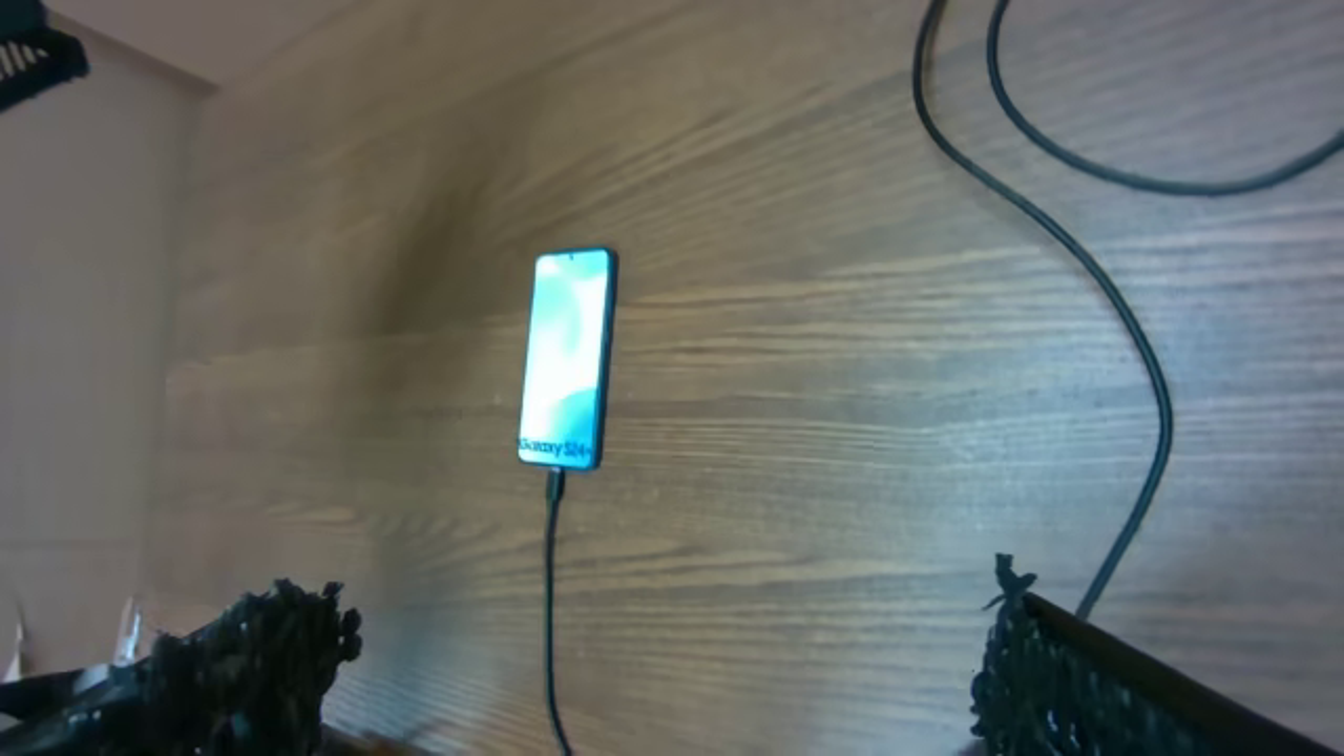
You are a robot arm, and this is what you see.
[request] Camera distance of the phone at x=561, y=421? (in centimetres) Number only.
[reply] 49.0
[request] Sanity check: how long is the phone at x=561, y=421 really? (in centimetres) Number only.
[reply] 15.7
